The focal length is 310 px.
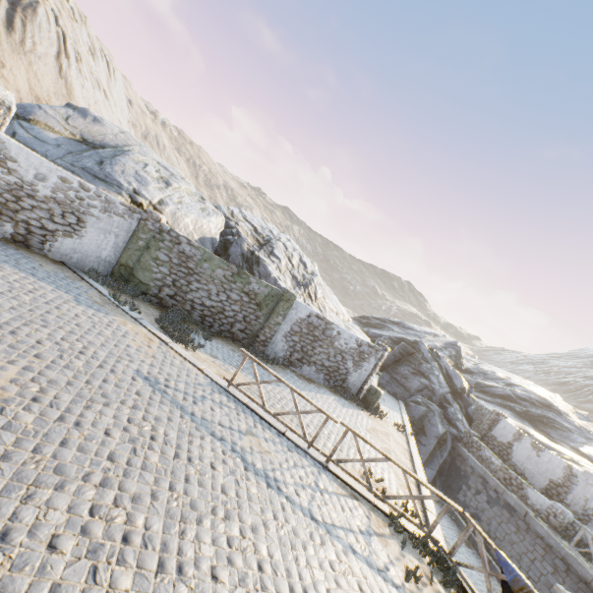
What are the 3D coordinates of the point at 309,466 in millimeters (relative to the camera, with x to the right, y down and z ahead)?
(322, 4339, 7917)

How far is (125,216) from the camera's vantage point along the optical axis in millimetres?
11769

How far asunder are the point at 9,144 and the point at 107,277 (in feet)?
15.8

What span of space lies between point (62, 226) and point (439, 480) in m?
24.0

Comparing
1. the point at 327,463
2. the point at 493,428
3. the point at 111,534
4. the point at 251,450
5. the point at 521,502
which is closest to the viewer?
the point at 111,534

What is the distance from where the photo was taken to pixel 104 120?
16700 millimetres

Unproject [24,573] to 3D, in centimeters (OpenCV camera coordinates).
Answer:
(-275, 280, 310)

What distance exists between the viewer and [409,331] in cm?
3252

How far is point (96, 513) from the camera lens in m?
4.02

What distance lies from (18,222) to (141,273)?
3.97 m

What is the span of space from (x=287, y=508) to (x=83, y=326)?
6.61 meters

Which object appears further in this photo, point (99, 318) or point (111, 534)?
point (99, 318)

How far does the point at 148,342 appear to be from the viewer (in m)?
9.28

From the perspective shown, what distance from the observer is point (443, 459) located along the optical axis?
19997 mm

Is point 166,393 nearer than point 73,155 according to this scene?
Yes

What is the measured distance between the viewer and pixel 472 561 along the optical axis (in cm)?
1478

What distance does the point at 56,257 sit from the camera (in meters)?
11.2

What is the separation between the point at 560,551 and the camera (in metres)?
13.4

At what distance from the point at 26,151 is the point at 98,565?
38.7ft

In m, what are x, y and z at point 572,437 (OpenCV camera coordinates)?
(23.58, 12.04, 26.72)

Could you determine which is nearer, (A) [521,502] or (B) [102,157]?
(B) [102,157]

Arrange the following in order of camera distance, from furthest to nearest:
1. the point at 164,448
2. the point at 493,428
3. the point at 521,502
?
the point at 493,428 > the point at 521,502 > the point at 164,448

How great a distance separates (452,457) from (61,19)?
5545cm
